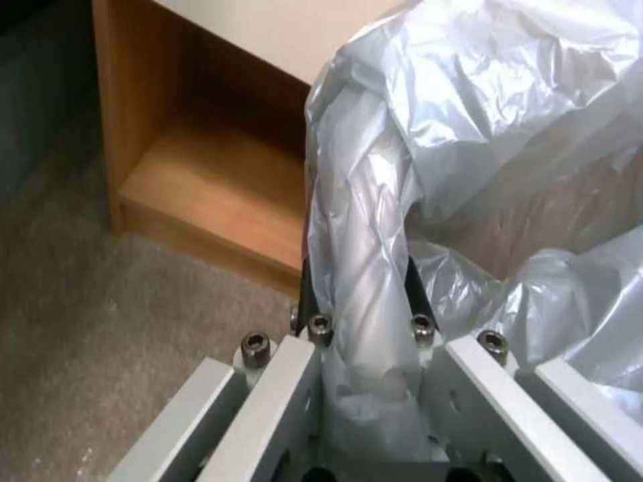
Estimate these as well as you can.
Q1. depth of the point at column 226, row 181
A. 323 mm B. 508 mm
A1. B.

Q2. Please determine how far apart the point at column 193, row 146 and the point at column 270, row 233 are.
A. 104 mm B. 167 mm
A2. B.

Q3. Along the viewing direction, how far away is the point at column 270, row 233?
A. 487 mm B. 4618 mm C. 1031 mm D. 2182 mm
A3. A.

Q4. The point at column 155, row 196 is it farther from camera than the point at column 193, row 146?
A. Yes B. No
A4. B.

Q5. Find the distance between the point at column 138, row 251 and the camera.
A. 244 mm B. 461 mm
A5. B.

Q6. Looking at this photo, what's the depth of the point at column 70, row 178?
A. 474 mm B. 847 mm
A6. A.

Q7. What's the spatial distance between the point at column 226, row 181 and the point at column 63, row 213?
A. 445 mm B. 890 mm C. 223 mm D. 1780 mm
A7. C.

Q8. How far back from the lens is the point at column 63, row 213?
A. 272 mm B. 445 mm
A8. B.

